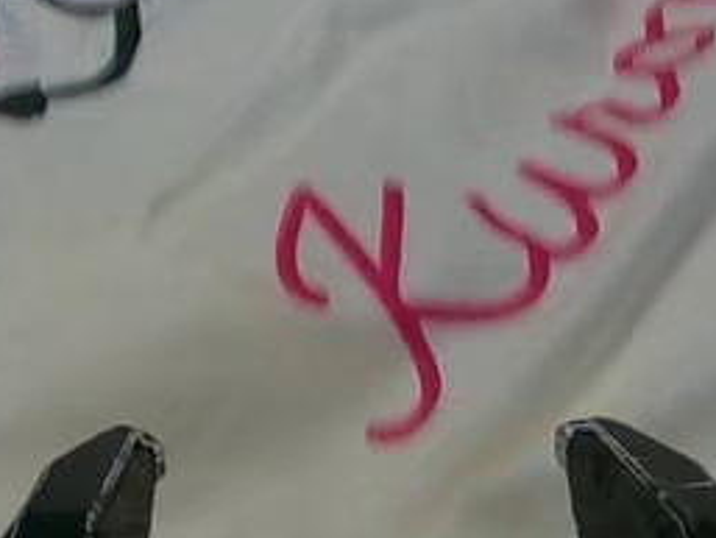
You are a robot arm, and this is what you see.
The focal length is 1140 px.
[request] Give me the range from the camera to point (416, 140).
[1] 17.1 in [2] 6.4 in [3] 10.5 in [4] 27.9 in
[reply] [3] 10.5 in
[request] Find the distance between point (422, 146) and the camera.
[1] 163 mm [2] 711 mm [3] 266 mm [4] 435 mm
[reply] [3] 266 mm
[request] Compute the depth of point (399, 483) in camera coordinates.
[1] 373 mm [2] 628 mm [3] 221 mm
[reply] [3] 221 mm
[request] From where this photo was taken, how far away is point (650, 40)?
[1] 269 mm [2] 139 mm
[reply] [1] 269 mm
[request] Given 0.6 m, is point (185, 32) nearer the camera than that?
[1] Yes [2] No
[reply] [1] Yes
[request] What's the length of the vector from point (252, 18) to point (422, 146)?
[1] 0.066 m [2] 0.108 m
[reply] [1] 0.066 m
